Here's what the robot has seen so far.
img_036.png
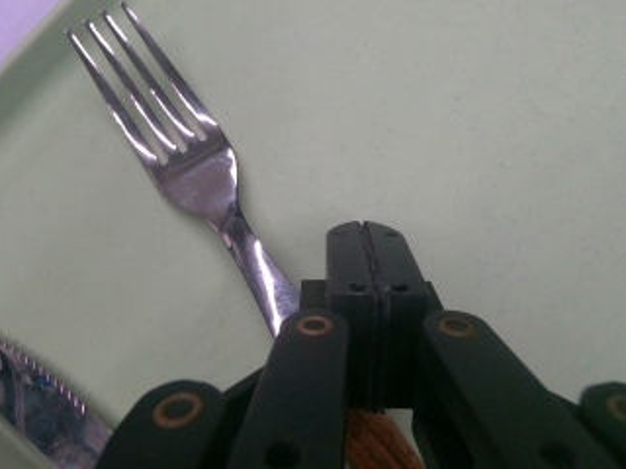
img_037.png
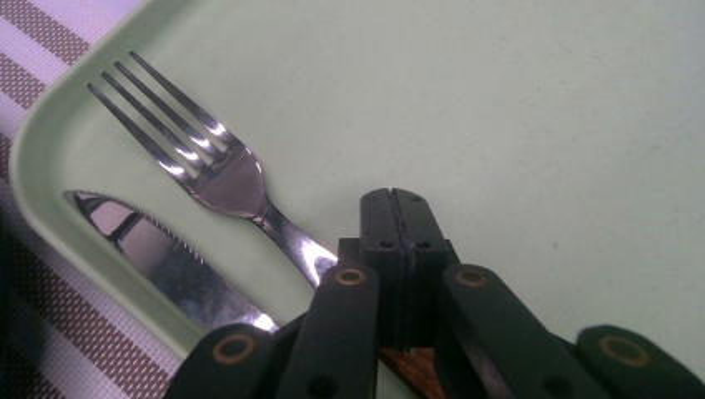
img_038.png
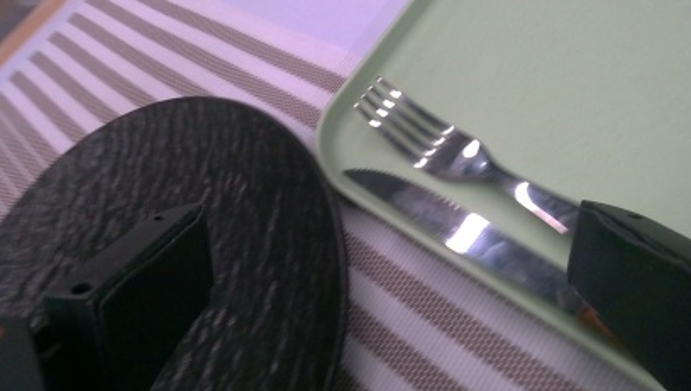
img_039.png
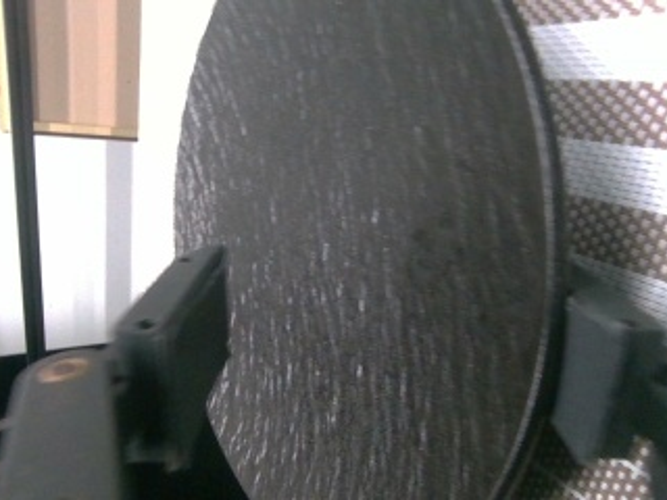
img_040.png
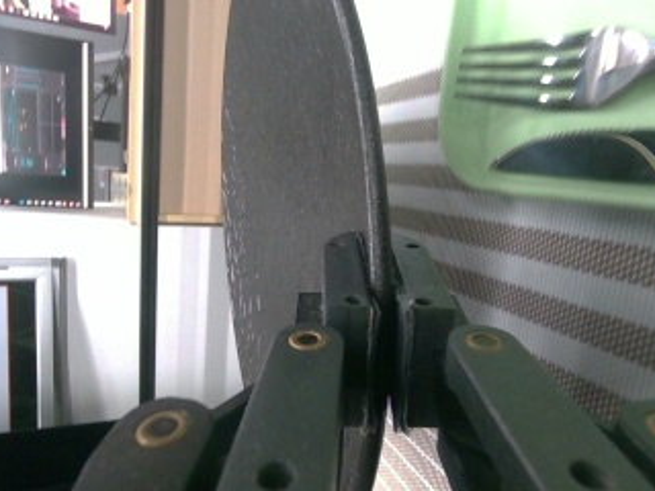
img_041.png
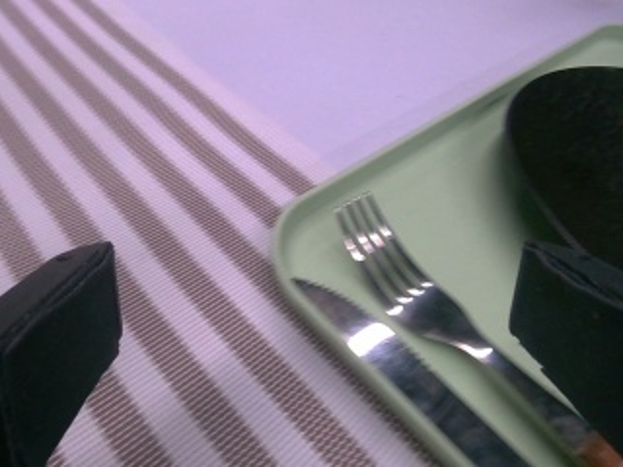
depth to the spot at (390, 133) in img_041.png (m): 0.24
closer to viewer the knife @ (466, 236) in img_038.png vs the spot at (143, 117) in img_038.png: knife @ (466, 236) in img_038.png
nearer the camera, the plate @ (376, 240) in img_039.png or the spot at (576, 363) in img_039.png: spot at (576, 363) in img_039.png
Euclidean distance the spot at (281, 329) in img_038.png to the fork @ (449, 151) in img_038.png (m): 0.10
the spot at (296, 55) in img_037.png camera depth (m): 0.14
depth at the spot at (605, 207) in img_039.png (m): 0.09
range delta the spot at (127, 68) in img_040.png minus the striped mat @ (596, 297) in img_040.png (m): 1.62
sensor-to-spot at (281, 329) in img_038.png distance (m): 0.14
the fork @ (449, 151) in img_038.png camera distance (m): 0.16
